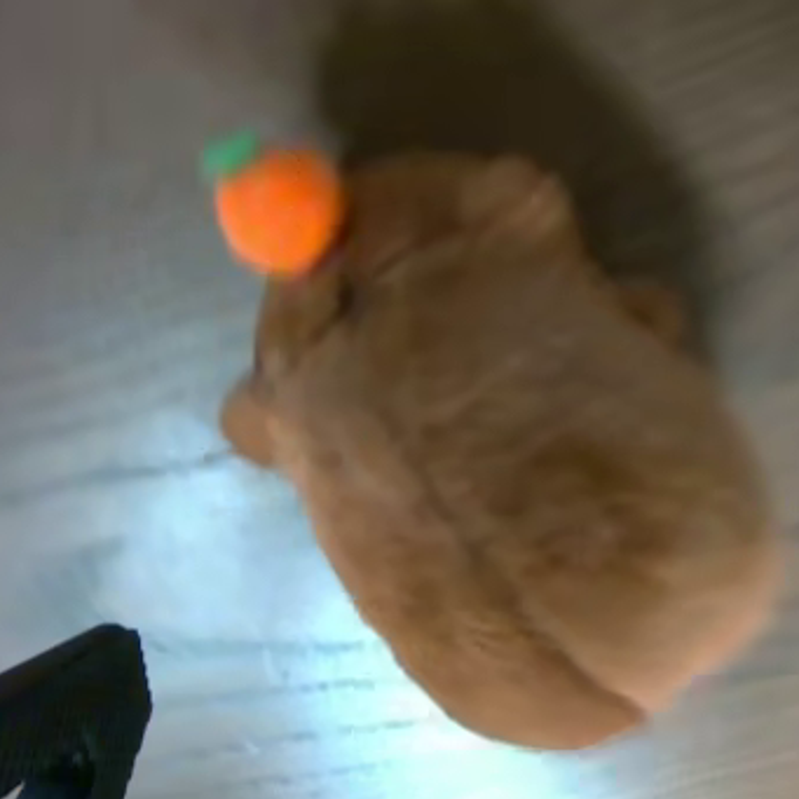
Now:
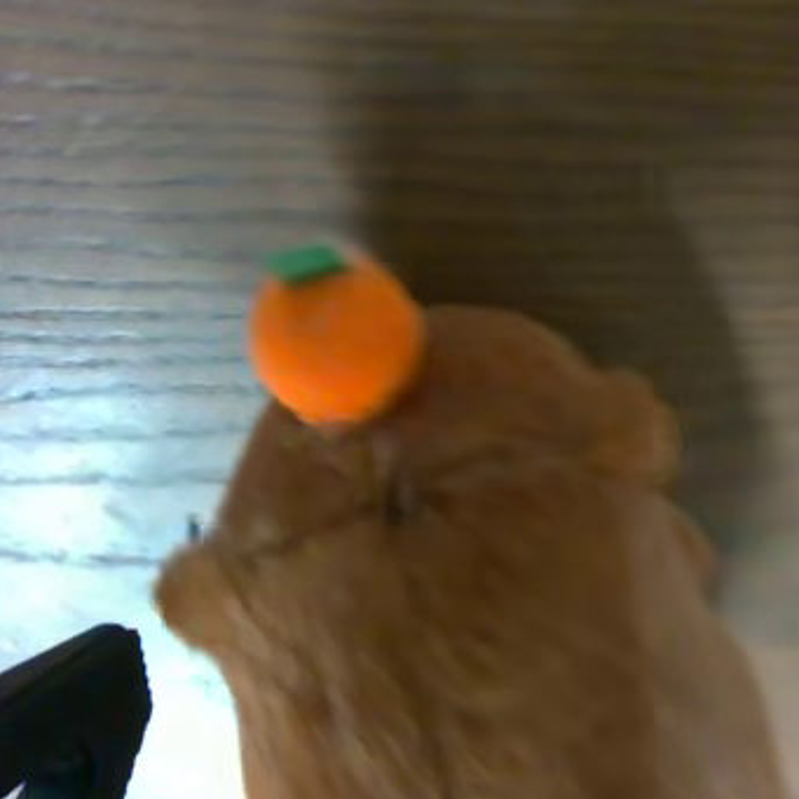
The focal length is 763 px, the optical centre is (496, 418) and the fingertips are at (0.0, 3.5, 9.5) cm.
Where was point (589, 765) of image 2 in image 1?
[529, 440]
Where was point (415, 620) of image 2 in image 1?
[381, 377]
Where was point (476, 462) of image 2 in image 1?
[402, 258]
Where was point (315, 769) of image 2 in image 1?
[338, 497]
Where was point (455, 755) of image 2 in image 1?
[425, 455]
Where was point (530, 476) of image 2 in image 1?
[444, 258]
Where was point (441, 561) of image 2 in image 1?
[390, 332]
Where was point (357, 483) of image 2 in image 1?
[325, 302]
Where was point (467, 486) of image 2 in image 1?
[398, 276]
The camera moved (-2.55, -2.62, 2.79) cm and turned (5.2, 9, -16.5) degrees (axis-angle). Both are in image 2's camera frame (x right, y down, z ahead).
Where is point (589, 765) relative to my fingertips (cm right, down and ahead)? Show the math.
Match in image 1: (529, 440)
Lens distortion: small
With the camera's turn undone = (529, 440) rotated by (-5.2, -9, 16.5) degrees = (392, 500)
Shift in y = 500 - 765 = -265 px
Pixels from centre = 500 - 418 = 82 px
Depth = (focal length * move down - pixels from centre * move ahead) / shift = (763 * (-2.62) - 82 * 2.79) / (-265) = (-1999.06 - 228.78) / (-265) = -2227.84 / (-265) = 8.4 cm
Right of the camera = (x - centre x) * depth / focal length = (589 - 496) * 8.4 / 763 = 1.0 cm
Down from the camera = (y - centre y) * depth / focal length = (765 - 418) * 8.4 / 763 = 3.8 cm
Offset = (right, down, depth) - fingertips = (1.0, 3.8, 8.4) - (0.0, 3.5, 9.5) = (1.0, 0.3, -1.1) cm
If I closed now, would that point be between the fingertips? yes
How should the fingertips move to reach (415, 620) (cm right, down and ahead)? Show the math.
Match in image 1: (381, 377)
Lens distortion: small
With the camera's turn undone = (381, 377) rotated by (-5.2, -9, 16.5) degrees = (264, 396)
Shift in y = 396 - 620 = -224 px
Pixels from centre = 396 - 418 = -22 px
Depth = (focal length * move down - pixels from centre * move ahead) / shift = (763 * (-2.62) - (-22) * 2.79) / (-224) = (-1999.06 - (-61.38)) / (-224) = -1937.68 / (-224) = 8.7 cm
Right of the camera = (x - centre x) * depth / focal length = (415 - 496) * 8.7 / 763 = -0.9 cm
Down from the camera = (y - centre y) * depth / focal length = (620 - 418) * 8.7 / 763 = 2.3 cm
Offset = (right, down, depth) - fingertips = (-0.9, 2.3, 8.7) - (0.0, 3.5, 9.5) = (-0.9, -1.2, -0.8) cm
If I closed now, would that point be between the fingertips? maybe
